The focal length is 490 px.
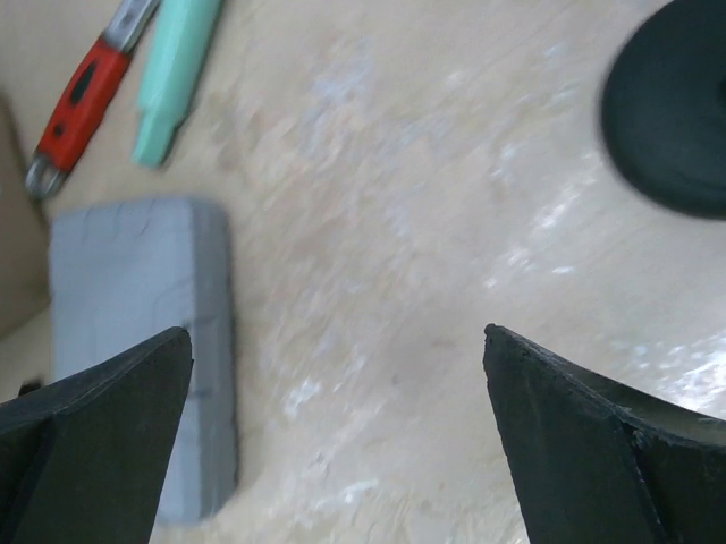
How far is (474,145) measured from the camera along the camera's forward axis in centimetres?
27.7

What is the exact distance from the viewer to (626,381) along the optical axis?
24.8 centimetres

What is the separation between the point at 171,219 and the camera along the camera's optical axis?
0.934 ft

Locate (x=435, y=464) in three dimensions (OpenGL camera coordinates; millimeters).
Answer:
(40, -108, -277)

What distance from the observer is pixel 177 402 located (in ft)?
0.415

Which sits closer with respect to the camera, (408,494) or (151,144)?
(408,494)

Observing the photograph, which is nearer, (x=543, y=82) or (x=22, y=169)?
(x=543, y=82)

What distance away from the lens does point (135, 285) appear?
0.291m

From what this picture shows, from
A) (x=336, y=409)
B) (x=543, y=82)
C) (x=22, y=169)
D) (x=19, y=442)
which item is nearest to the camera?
(x=19, y=442)

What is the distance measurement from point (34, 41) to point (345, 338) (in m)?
0.364

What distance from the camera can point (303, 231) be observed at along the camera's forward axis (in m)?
0.309

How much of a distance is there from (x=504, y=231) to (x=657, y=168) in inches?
2.96

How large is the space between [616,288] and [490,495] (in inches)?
5.03

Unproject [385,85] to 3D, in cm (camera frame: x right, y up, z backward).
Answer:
(1.3, 11.1, -29.5)

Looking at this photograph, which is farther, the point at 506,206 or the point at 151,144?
the point at 151,144

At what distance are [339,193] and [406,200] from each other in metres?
0.042

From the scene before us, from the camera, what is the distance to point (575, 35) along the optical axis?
262 mm

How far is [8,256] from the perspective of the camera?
0.325 metres

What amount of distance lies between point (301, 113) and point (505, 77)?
0.123 metres

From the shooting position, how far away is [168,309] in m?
0.282

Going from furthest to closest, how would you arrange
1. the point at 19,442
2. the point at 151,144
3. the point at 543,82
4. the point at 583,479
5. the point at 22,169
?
1. the point at 22,169
2. the point at 151,144
3. the point at 543,82
4. the point at 583,479
5. the point at 19,442

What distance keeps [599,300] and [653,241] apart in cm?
3.8

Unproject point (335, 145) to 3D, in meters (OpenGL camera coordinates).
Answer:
(-0.017, 0.078, -0.304)
